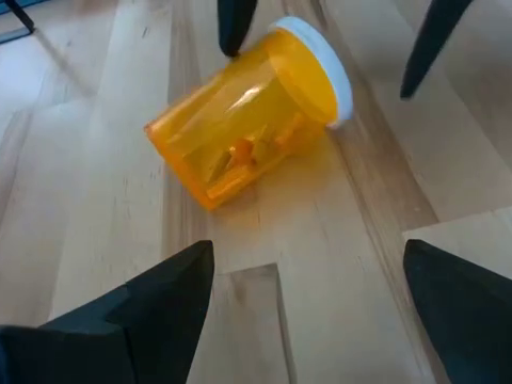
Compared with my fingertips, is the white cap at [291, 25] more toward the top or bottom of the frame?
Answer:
top
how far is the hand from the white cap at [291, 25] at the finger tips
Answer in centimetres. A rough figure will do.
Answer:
8
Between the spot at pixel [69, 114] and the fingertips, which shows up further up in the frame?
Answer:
the spot at pixel [69, 114]
